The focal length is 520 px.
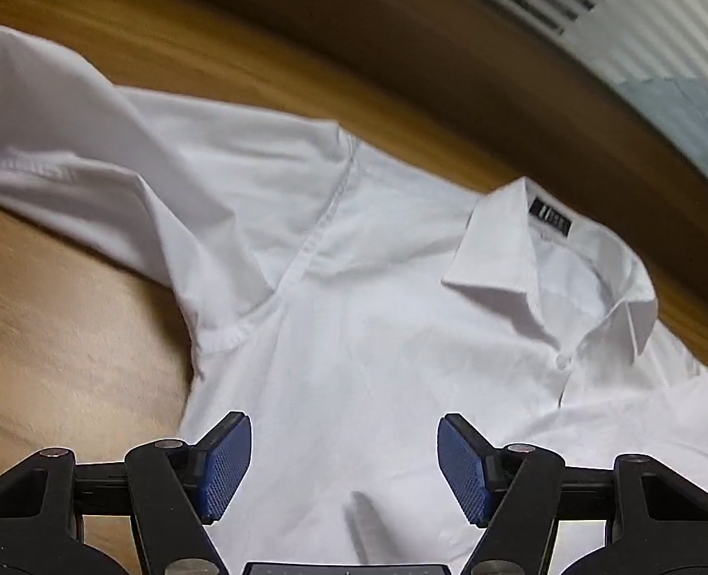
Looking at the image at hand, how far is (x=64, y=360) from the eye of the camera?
20.6cm

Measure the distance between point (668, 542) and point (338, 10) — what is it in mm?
469

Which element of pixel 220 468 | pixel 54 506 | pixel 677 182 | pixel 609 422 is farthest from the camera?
pixel 677 182

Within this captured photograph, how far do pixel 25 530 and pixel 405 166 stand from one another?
1.231ft

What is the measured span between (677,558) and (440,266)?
311 millimetres

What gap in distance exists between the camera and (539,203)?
0.460 meters

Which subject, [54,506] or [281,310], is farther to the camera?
[281,310]

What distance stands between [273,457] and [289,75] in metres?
0.312

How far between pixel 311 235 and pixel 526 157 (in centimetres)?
33.0

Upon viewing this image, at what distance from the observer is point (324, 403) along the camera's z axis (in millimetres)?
260

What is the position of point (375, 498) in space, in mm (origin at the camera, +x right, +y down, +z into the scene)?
(10, 100, 234)

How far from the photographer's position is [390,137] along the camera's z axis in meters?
0.428

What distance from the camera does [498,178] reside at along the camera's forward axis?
1.607 ft

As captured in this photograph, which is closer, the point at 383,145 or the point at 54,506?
the point at 54,506

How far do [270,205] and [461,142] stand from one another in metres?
0.263

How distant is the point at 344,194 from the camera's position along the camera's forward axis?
13.30 inches

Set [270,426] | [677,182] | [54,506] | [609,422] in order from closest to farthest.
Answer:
[54,506], [270,426], [609,422], [677,182]

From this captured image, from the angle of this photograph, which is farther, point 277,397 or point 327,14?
point 327,14

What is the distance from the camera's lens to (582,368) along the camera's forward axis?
1.234ft

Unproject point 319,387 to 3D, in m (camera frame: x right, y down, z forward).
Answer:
(-0.018, 0.051, 0.263)

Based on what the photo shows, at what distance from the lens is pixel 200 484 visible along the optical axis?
3.57 inches

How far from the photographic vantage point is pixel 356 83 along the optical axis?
45.2cm

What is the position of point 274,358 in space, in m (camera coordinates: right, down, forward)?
(-0.039, 0.035, 0.255)
